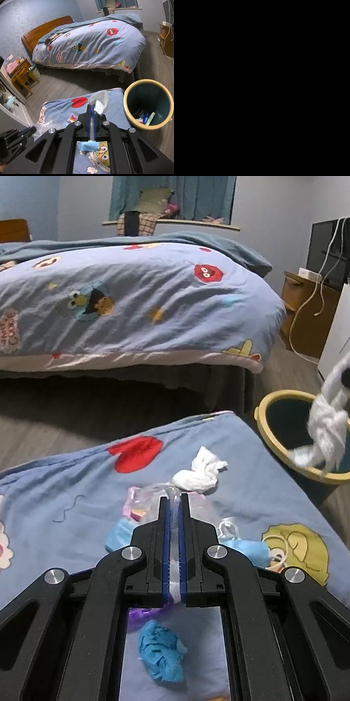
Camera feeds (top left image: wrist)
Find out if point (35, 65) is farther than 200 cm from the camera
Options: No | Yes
No
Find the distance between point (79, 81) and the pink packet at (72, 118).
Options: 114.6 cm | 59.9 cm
59.9 cm
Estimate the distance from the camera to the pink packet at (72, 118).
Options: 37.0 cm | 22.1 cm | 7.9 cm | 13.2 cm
37.0 cm
